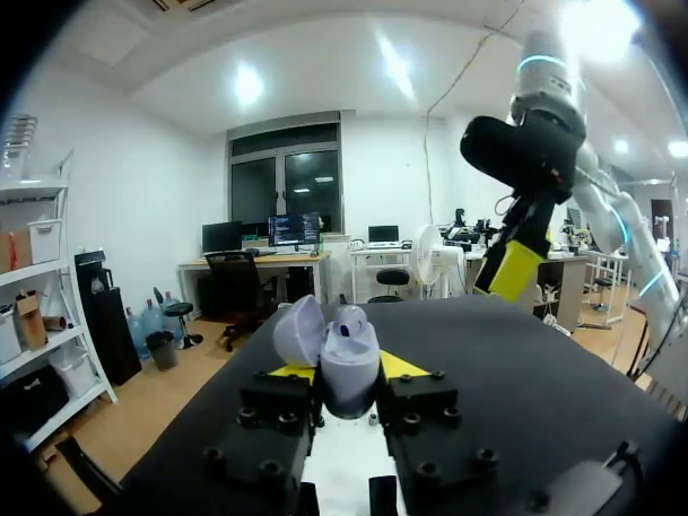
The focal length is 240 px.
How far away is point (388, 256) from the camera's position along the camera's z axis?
2474mm

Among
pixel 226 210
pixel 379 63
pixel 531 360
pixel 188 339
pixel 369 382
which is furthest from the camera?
pixel 226 210

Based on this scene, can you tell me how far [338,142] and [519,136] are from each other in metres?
3.016

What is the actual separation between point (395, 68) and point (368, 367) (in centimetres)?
247.6

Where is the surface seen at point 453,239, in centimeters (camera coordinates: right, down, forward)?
(83.9, -14.2, 168.7)

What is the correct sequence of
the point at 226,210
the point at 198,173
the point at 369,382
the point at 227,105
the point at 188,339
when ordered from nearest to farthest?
the point at 369,382 → the point at 188,339 → the point at 227,105 → the point at 198,173 → the point at 226,210

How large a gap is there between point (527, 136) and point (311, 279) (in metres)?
2.214

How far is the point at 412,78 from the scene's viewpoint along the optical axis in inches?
71.97

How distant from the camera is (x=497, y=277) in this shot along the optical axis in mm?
134

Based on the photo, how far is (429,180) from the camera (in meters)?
2.654

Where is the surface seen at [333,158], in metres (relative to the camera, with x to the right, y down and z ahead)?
(-0.134, -1.283, 2.881)

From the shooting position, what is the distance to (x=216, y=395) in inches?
10.53

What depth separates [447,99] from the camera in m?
2.144

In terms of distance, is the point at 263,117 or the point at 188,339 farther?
the point at 263,117

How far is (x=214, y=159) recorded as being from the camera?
2838 mm

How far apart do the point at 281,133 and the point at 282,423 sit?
3451 mm

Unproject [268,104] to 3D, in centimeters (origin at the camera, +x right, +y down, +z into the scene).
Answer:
(-89.0, -179.9, 225.9)

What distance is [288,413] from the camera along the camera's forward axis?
6.6 cm

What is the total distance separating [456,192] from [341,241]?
1523 millimetres

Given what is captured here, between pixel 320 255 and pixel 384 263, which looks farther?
pixel 384 263

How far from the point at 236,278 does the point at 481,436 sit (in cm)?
189.5

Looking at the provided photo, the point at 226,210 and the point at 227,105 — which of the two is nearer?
the point at 227,105

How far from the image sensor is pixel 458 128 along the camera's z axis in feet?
7.852
